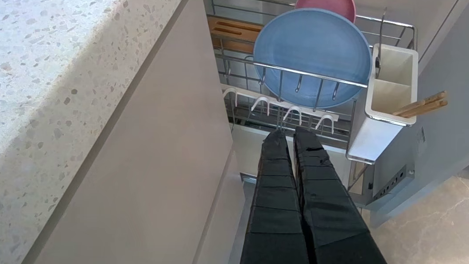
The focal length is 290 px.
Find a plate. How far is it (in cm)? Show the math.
Pixel: (313, 53)
Edge pixels: (253, 46), (370, 69)
Size in pixels = sqrt((370 - 253)**2 + (69 - 46)**2) = 119 px
Real size ~ 19.9 cm
Distance from the camera = focal length * real size / size in pixels = 290 * 19.9 / 119 = 48.5 cm
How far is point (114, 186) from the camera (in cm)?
20.0
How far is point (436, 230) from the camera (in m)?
0.91
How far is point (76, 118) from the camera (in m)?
0.15
